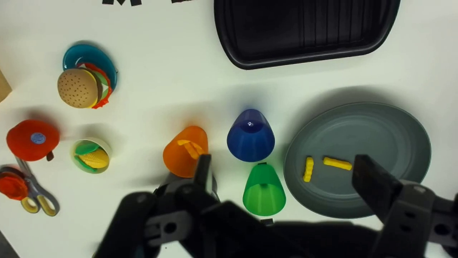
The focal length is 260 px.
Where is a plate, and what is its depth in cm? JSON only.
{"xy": [390, 133], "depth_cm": 47.8}
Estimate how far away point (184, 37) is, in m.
0.438
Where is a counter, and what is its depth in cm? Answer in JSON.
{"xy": [161, 53], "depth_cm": 45.4}
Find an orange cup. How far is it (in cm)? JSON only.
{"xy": [179, 158], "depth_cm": 48.9}
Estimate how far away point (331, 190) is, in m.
0.547
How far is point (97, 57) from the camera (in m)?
0.459
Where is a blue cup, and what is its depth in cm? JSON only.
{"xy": [250, 137], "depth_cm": 49.1}
